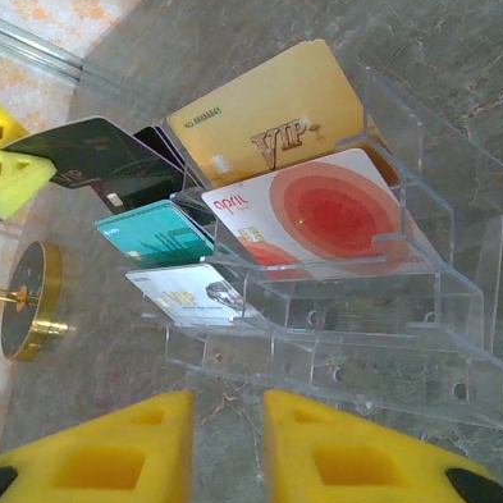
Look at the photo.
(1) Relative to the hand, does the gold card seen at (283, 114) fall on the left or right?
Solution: right
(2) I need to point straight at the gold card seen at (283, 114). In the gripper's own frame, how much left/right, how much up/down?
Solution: 1.9 centimeters to the right; 3.0 centimeters up
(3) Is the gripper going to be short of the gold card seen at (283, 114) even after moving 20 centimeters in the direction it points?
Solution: no
